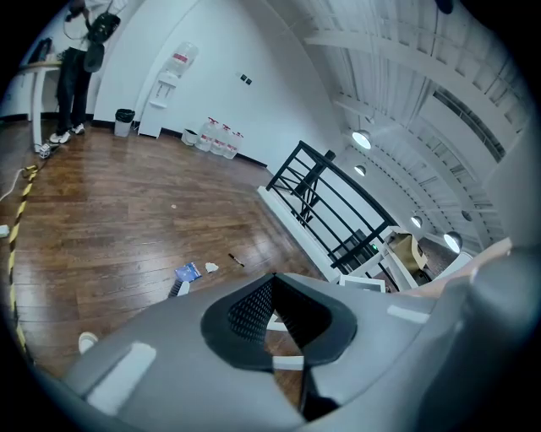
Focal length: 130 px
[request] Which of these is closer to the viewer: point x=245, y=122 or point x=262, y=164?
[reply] Point x=245, y=122
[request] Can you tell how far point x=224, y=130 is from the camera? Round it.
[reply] 6 ft
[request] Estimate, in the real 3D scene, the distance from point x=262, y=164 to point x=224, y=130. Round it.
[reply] 5 ft
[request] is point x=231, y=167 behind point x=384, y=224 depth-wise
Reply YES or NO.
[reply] YES
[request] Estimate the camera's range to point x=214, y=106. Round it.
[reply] 5 ft
